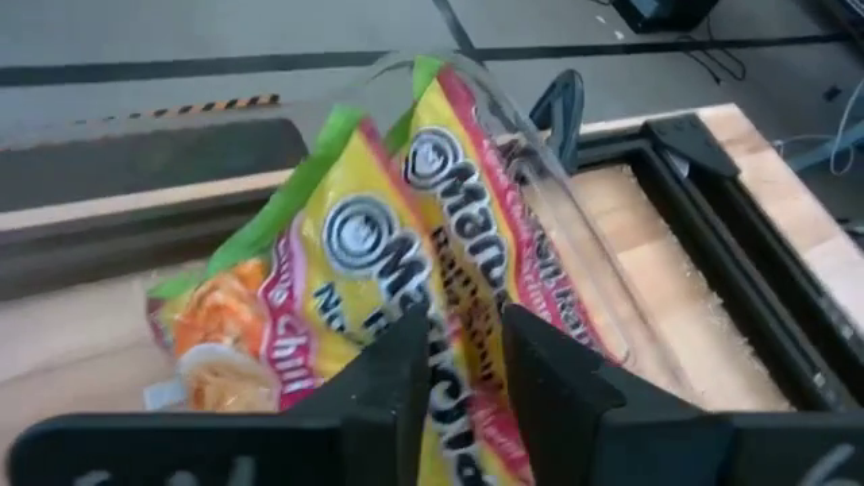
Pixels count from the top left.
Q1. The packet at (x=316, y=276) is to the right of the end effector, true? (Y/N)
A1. N.

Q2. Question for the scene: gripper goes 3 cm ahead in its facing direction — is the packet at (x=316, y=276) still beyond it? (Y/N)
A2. N.

